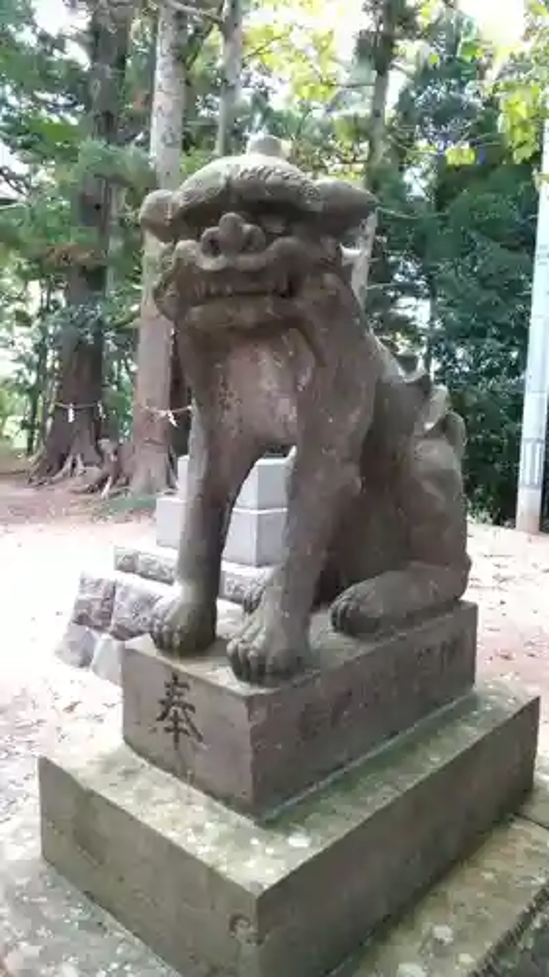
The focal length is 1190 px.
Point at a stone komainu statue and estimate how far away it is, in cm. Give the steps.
Location: (305, 401)
Opposite edges: (243, 155), (348, 632)
Size in pixels = √((348 - 243)² + (632 - 155)²) = 488 px
True size ≈ 79.8 cm
Distance = focal length · true size / size in pixels = 1190 · 79.8 / 488 = 194.6 cm
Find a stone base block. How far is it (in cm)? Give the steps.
Location: (290, 714)
Opposite edges: (126, 741), (473, 667)
Size in pixels = √((473 - 126)² + (741 - 667)²) = 355 px
True size ≈ 58.7 cm
Distance = focal length · true size / size in pixels = 1190 · 58.7 / 355 = 196.8 cm
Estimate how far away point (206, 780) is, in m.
1.93
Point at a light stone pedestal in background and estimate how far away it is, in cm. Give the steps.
Location: (157, 565)
Opposite edges: (57, 651), (290, 469)
Size in pixels = √((290 - 57)² + (651 - 469)²) = 296 px
True size ≈ 85.2 cm
Distance = focal length · true size / size in pixels = 1190 · 85.2 / 296 = 342.5 cm
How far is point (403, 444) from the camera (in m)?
2.09
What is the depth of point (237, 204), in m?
1.80
